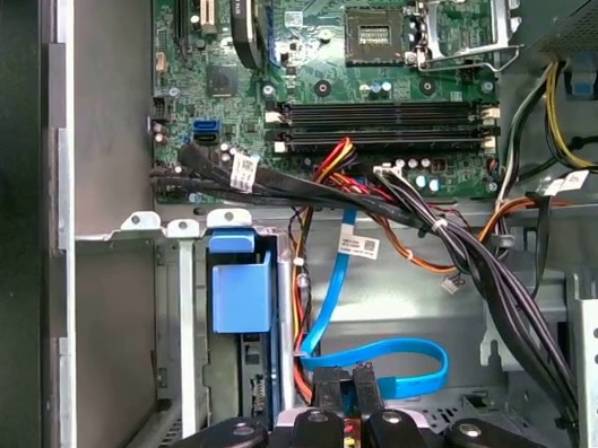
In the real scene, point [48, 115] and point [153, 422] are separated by 213 millimeters, point to point.
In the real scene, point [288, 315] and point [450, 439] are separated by 91 millimeters, point to point.
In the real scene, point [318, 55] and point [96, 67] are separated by 148 millimeters, point to point.
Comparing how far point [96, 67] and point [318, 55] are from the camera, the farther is point [318, 55].
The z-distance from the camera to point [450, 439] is 105 millimeters.
